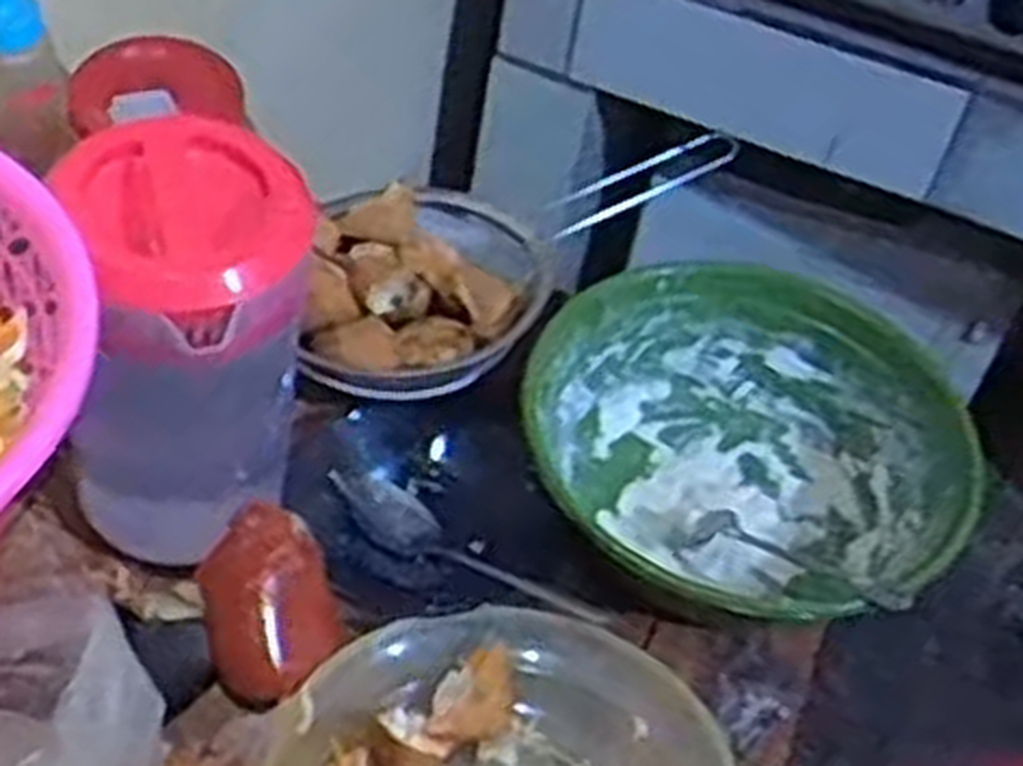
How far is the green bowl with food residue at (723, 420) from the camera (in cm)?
87.8
